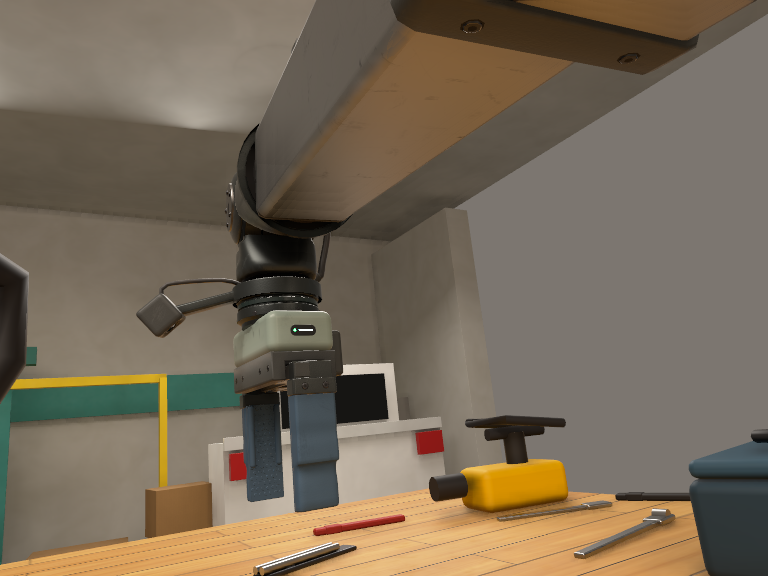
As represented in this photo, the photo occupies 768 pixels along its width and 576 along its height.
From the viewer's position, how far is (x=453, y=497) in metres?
1.199

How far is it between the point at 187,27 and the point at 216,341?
2955mm

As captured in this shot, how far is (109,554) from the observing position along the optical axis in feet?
3.802

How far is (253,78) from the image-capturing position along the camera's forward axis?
3.207m

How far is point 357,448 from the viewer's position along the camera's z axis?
3906mm

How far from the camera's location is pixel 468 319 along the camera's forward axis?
478.2 centimetres

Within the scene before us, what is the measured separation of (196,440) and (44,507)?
116.0 centimetres

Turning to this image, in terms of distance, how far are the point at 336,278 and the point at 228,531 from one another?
4.599m

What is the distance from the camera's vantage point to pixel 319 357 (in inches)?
15.49

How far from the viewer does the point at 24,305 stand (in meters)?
0.408

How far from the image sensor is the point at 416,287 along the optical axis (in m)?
5.333

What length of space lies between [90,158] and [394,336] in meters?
3.131

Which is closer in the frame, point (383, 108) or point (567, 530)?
point (383, 108)

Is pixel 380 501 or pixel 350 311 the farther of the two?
pixel 350 311

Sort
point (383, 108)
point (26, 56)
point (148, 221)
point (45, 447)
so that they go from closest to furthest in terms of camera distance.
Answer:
1. point (383, 108)
2. point (26, 56)
3. point (45, 447)
4. point (148, 221)

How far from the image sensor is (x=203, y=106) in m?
3.426

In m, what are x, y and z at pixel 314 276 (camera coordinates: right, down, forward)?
(-0.055, -0.009, 0.439)

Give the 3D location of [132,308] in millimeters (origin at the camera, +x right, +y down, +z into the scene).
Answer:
(-2168, 177, 4761)

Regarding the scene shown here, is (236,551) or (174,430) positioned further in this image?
(174,430)

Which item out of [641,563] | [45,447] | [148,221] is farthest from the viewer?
[148,221]

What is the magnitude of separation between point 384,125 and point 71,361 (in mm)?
4957

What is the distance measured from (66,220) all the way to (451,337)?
11.263 ft

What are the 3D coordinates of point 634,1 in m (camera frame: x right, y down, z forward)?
(0.054, -0.062, 0.119)
